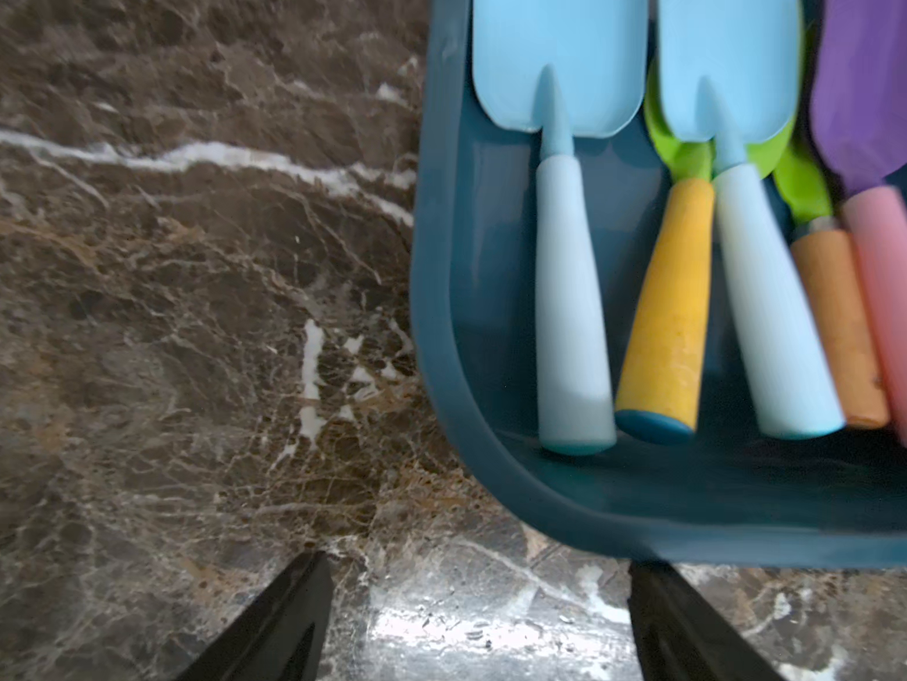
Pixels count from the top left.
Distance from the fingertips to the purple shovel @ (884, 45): 28 centimeters.
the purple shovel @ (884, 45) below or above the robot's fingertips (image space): Above.
